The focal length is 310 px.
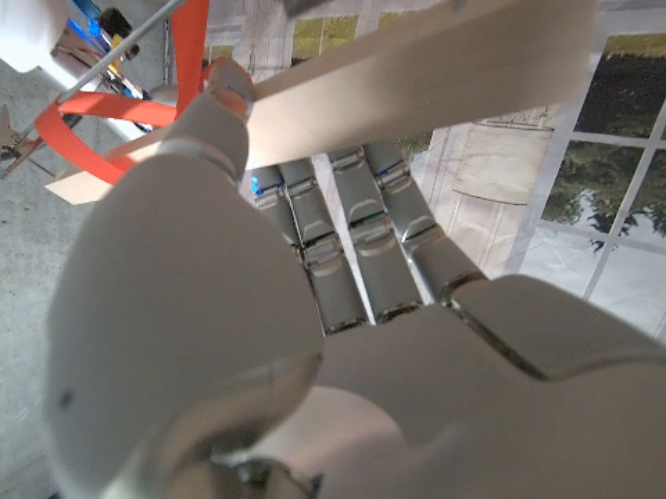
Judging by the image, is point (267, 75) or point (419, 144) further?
point (267, 75)

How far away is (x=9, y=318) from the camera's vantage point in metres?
0.731

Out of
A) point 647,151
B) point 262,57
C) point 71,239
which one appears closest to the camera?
point 647,151

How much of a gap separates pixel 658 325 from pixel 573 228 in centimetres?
15.6

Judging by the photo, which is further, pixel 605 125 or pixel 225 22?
pixel 225 22

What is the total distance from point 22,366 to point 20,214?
429mm

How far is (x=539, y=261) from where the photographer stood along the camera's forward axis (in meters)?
0.545

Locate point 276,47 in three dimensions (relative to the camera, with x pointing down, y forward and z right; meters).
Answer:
(-0.429, 0.714, -0.135)

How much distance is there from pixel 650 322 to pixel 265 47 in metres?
0.834

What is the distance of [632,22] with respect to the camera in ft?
1.589

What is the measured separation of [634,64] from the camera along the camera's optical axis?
486 mm

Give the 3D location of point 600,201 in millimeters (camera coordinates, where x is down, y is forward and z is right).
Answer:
(-62, 508, 378)

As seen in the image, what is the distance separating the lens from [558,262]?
534mm

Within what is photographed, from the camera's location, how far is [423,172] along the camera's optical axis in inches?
23.90

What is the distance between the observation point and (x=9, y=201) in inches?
26.51

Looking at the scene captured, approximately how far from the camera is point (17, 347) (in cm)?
76.4

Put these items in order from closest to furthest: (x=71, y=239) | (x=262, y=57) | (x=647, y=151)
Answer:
(x=647, y=151) < (x=262, y=57) < (x=71, y=239)

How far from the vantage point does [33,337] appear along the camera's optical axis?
2.613 ft

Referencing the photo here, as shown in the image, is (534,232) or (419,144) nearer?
(534,232)

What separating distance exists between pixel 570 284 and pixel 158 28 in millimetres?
1168

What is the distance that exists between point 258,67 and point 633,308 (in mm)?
810

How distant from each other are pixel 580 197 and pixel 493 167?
4.80 inches

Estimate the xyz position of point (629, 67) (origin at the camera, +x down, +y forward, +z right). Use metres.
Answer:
(-0.227, 0.488, 0.395)
